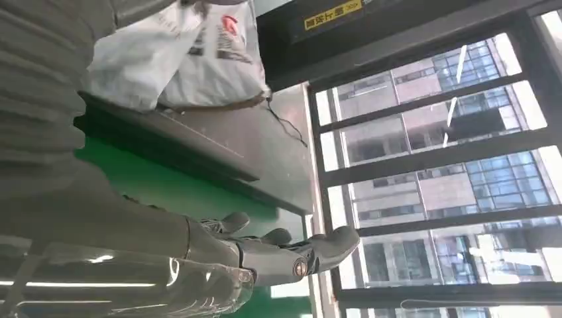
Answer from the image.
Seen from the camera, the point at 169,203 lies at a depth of 411 mm.
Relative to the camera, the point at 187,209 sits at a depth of 439 mm.
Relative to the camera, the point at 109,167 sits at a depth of 339 mm.
